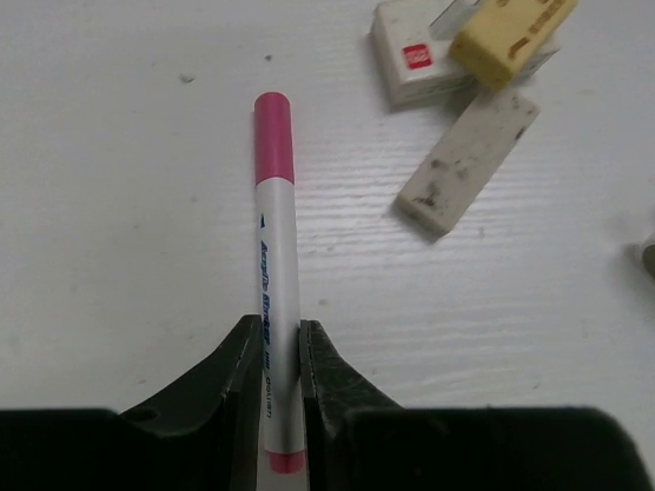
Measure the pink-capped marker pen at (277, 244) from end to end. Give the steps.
True span: about 12.2 cm
Edge pixels: (272, 93), (285, 472)
Apparent span = sqrt((285 - 272)^2 + (472 - 93)^2) = 379 px
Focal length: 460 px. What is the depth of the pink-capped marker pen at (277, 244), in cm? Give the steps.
Depth = focal length * true span / apparent span = 460 * 12.2 / 379 = 14.8 cm
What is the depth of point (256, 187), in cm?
15.8
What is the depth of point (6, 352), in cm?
15.0
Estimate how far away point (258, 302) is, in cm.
15.3
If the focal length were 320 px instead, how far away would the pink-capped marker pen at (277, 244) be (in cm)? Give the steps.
Depth = focal length * true span / apparent span = 320 * 12.2 / 379 = 10.3 cm
